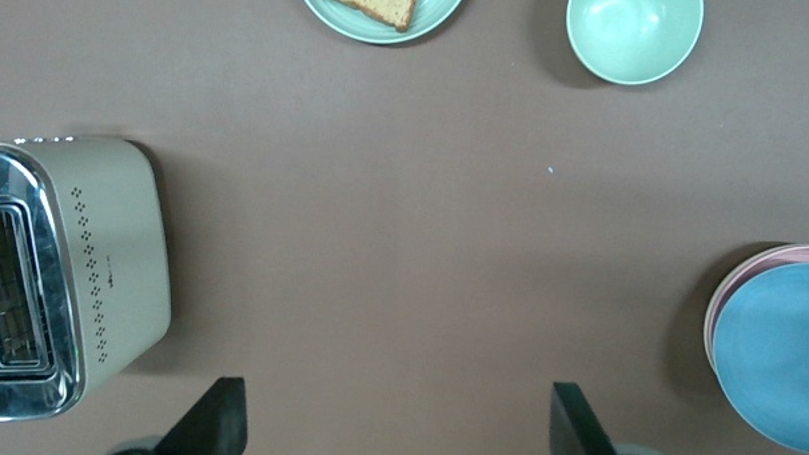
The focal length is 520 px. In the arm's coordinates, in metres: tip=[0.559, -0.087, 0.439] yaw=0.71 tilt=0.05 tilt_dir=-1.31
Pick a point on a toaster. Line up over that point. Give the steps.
Toaster: pixel (84, 268)
Where the gripper would land: (431, 218)
Error right in the picture ≈ -0.309 m
Error up in the picture ≈ -0.018 m
Picture right, in the arm's axes = (cos(yaw), sin(yaw)) = (cos(0.71), sin(0.71)) = (0.758, 0.652)
Picture up, in the arm's axes = (-sin(yaw), cos(yaw)) = (-0.652, 0.758)
Move = error right × picture right + error up × picture up = -0.309 × (0.758, 0.652) + (-0.018) × (-0.652, 0.758) = (-0.222, -0.215) m
New position = tip + move = (0.559, -0.087) + (-0.222, -0.215) = (0.337, -0.302) m
Distance to move = √((-0.222)² + (-0.215)²) = 0.309 m
Lined up to begin with (within 0.02 m)? 0.309 ≥ 0.02, so no
